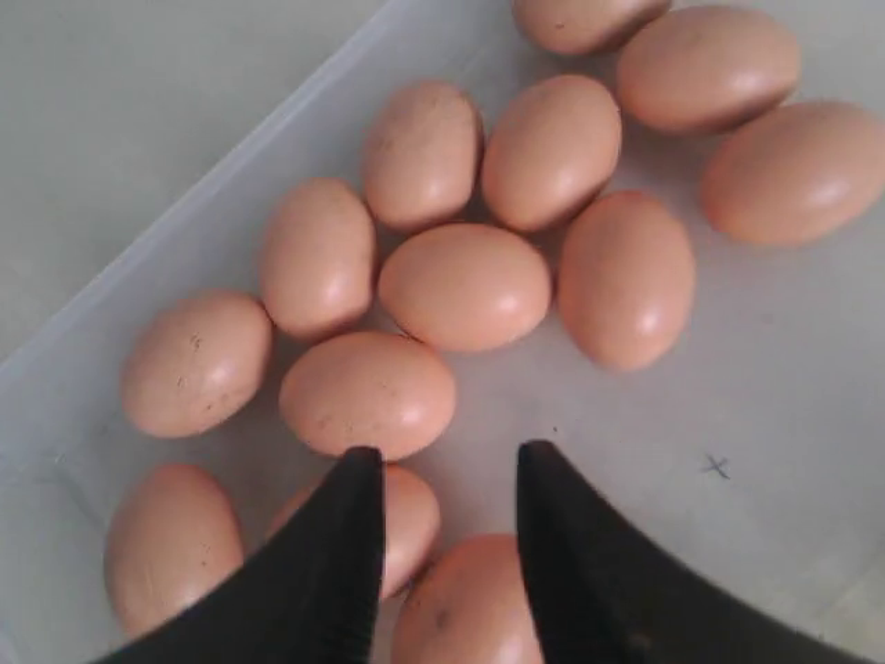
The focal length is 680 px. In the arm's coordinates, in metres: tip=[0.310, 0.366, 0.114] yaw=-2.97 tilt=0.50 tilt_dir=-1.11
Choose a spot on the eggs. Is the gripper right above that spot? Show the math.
Eggs: at (463, 287)
Spot straight below the gripper: (490, 439)
Offset right in the image ≈ -0.007 m
Offset up in the image ≈ 0.049 m
Image right, in the arm's axes = (cos(yaw), sin(yaw)) = (cos(-2.97), sin(-2.97)) = (-0.985, -0.171)
Image up, in the arm's axes = (-sin(yaw), cos(yaw)) = (0.171, -0.985)
Move = offset right × image right + offset up × image up = -0.007 × (-0.985, -0.171) + 0.049 × (0.171, -0.985) = (0.015, -0.047) m
Goal = tip + move = (0.310, 0.366) + (0.015, -0.047) = (0.325, 0.319) m
Distance to move = √(0.015² + (-0.047)²) = 0.049 m
Lined up (within 0.02 m)? 0.049 ≥ 0.02, so no
